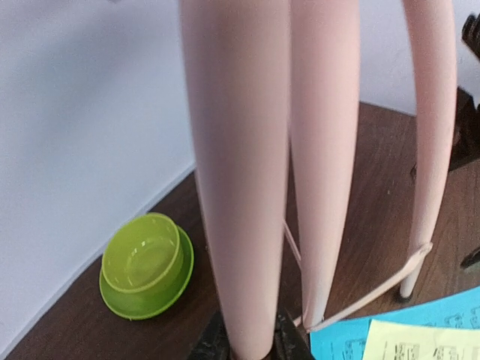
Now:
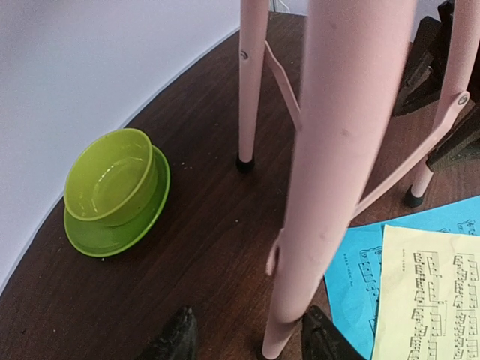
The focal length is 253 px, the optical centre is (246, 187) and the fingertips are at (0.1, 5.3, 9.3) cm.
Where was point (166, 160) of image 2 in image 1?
[190, 243]
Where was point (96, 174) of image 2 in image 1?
[129, 248]
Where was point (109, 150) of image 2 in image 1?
[140, 230]
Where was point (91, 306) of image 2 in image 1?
[115, 355]
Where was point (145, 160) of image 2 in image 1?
[172, 242]
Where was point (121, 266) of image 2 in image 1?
[146, 328]
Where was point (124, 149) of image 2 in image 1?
[154, 230]
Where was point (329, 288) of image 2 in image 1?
out of view
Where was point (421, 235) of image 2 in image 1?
[406, 328]
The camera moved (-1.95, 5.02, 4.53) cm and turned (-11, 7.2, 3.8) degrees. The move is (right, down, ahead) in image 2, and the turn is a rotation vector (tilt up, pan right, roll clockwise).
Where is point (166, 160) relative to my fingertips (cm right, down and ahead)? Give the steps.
Match in image 1: (190, 243)
Lens distortion: too large to triangulate
Depth by eye ~ 27.1 cm
Right of the camera ~ -8.9 cm
Down from the camera ~ -3.0 cm
Offset = (right, down, depth) - fingertips = (-8.9, -3.0, 27.1) - (0.1, 5.3, 9.3) = (-9.0, -8.3, 17.8) cm
Would the fingertips close on that exact spot? no
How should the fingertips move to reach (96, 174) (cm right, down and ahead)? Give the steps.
Match in image 1: (129, 248)
Lens distortion: too large to triangulate
Depth by eye ~ 26.2 cm
Right of the camera ~ -17.7 cm
Down from the camera ~ -1.6 cm
Offset = (right, down, depth) - fingertips = (-17.7, -1.6, 26.2) - (0.1, 5.3, 9.3) = (-17.8, -6.9, 16.9) cm
Would the fingertips close on that exact spot? no
